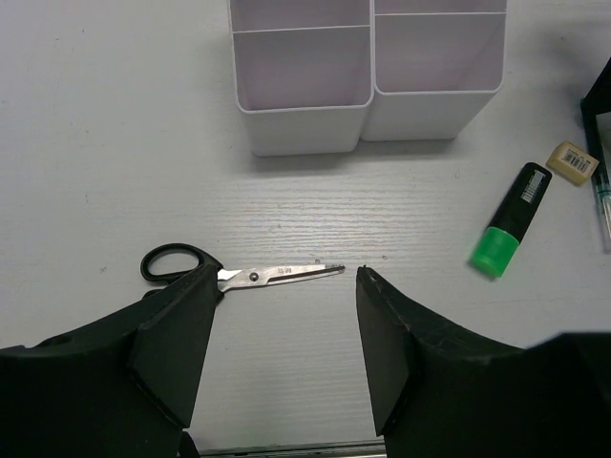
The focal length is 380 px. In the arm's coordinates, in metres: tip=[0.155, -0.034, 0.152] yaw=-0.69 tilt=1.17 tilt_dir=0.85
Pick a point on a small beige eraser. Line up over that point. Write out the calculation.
Small beige eraser: at (569, 161)
Spot straight below the gripper: (281, 306)
Offset right in the image ≈ 0.240 m
Offset up in the image ≈ 0.118 m
Image right, in the arm's axes = (cos(yaw), sin(yaw)) = (cos(-0.69), sin(-0.69)) = (0.771, -0.637)
Image up, in the arm's axes = (-sin(yaw), cos(yaw)) = (0.637, 0.771)
Move = offset right × image right + offset up × image up = 0.240 × (0.771, -0.637) + 0.118 × (0.637, 0.771) = (0.260, -0.062) m
New position = tip + move = (0.155, -0.034) + (0.260, -0.062) = (0.415, -0.096) m
Distance to move = √(0.260² + (-0.062)²) = 0.267 m
Lined up before the move (within 0.02 m)? 0.267 ≥ 0.02, so no
